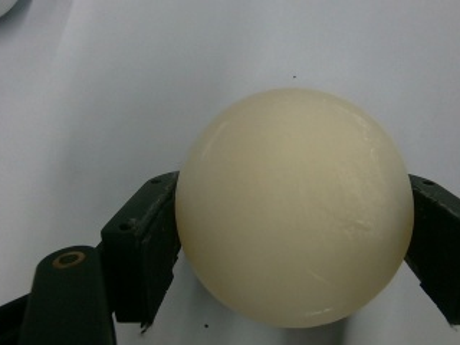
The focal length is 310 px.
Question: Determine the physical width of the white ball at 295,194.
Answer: 58 mm.

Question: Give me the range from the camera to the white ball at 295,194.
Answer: 74 mm.

